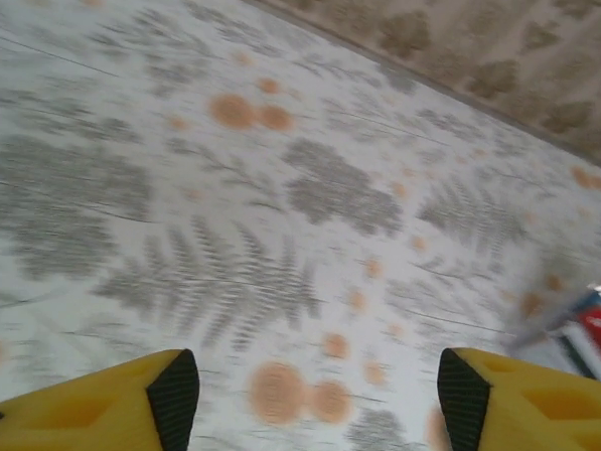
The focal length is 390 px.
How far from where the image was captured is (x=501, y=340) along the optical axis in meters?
0.366

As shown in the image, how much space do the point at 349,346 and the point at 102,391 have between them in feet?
0.836

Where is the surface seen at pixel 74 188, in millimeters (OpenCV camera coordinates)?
(-158, -26, 277)

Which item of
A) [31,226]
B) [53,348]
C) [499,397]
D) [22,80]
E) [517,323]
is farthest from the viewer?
[517,323]

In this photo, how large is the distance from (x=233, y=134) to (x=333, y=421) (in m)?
0.245

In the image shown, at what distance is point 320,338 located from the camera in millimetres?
300

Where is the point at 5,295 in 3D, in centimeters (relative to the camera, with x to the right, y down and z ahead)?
(-17.6, 4.2, 23.7)

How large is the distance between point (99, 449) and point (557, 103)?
0.649 meters

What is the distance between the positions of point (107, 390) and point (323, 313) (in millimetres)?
248

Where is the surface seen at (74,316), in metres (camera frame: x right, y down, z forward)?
(-0.140, 0.057, 0.246)

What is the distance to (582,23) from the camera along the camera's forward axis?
437mm

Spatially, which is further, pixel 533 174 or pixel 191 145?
pixel 533 174

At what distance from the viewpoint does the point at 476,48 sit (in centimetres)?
47.9

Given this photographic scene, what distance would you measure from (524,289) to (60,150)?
17.54 inches

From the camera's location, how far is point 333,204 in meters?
0.357

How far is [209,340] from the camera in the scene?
27.0 centimetres

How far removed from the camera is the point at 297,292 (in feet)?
1.013

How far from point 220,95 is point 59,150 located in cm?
14.2

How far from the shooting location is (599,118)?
1.797 feet

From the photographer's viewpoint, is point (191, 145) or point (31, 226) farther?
point (191, 145)

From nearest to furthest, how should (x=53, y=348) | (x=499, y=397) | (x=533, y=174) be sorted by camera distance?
(x=499, y=397)
(x=53, y=348)
(x=533, y=174)

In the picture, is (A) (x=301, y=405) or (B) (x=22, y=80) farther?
(B) (x=22, y=80)

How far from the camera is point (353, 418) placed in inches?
11.18
